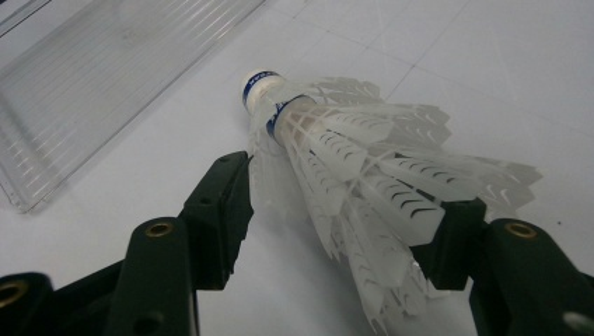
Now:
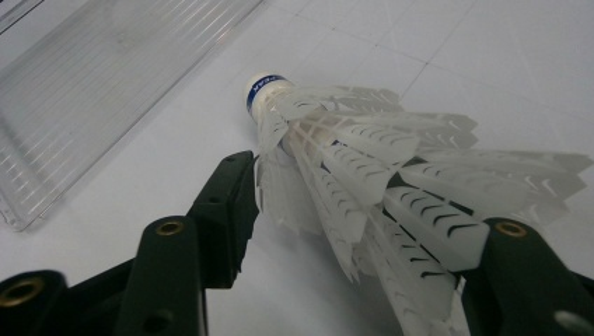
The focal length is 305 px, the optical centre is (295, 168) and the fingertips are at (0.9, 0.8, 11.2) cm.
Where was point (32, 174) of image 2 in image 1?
[37, 160]
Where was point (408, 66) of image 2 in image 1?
[395, 68]
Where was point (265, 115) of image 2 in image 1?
[259, 107]
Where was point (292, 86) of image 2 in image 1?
[284, 80]
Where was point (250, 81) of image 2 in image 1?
[246, 77]
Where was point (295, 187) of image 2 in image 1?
[284, 174]
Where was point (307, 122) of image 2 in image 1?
[297, 113]
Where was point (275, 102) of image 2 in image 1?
[268, 96]
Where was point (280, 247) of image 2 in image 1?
[269, 230]
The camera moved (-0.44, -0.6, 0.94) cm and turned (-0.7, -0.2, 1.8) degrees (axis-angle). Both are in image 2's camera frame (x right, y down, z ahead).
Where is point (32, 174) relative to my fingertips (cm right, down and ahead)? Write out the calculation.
Match in image 1: (37, 160)
Lens distortion: small
With the camera's turn undone = (37, 160) rotated by (0.7, 0.2, -1.8) degrees = (39, 164)
Shift in y = 164 − 174 = -10 px
Pixels from centre = 164 − 168 = -4 px
Depth = (focal length × move down − pixels from centre × move ahead) ÷ shift = (305 × (-0.6) − (-4) × 0.94) ÷ (-10) = (-183 − (-3.76)) ÷ (-10) = -179.24 ÷ (-10) = 17.9 cm
Right of the camera ≈ -15.6 cm
Down from the camera ≈ 0.3 cm
From the fingertips = (right, down, depth) − fingertips = (-15.6, 0.3, 17.9) − (0.9, 0.8, 11.2) = (-16.5, -0.5, 6.7) cm
Is that point where the fingertips would close? no
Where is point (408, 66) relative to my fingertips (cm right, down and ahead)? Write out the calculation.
Match in image 1: (395, 68)
Lens distortion: small
With the camera's turn undone = (395, 68) rotated by (0.7, 0.2, -1.8) degrees = (393, 61)
Shift in x = 393 − 408 = -15 px
Pixels from centre = 393 − 295 = 98 px
Depth = (focal length × move right − pixels from centre × move ahead) ÷ shift = (305 × (-0.44) − 98 × 0.94) ÷ (-15) = (-134.2 − 92.12) ÷ (-15) = -226.32 ÷ (-15) = 15.1 cm
Right of the camera = (x − centre x) × depth ÷ focal length = (408 − 295) × 15.1 ÷ 305 = 5.6 cm
Down from the camera = (y − centre y) × depth ÷ focal length = (66 − 168) × 15.1 ÷ 305 = -5.0 cm
From the fingertips = (right, down, depth) − fingertips = (5.6, -5.0, 15.1) − (0.9, 0.8, 11.2) = (4.7, -5.8, 3.9) cm
Is that point where the fingertips would close? no
